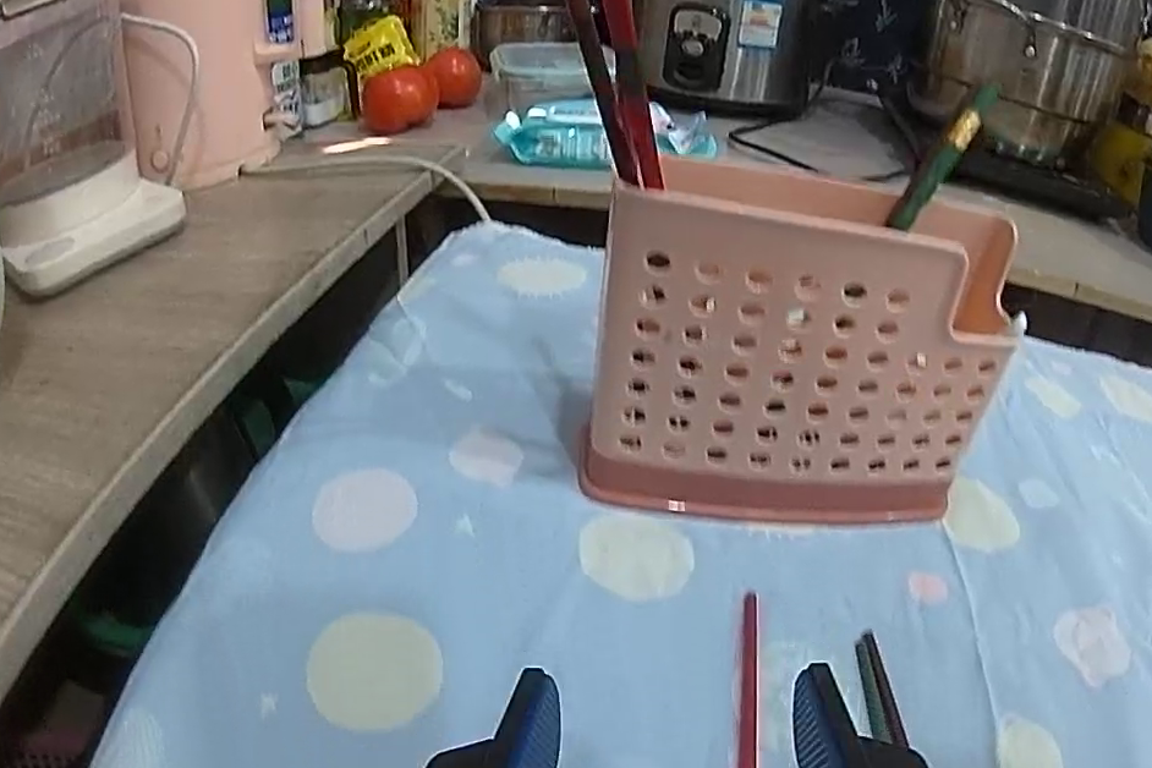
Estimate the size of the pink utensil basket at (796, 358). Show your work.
Real span ≈ 15.6 cm
Edge pixels: (784, 520), (825, 180)
Apparent span = sqrt((825 - 784)^2 + (520 - 180)^2) = 342 px
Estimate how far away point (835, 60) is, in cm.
103.9
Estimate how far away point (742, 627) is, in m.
0.298
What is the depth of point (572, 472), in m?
0.350
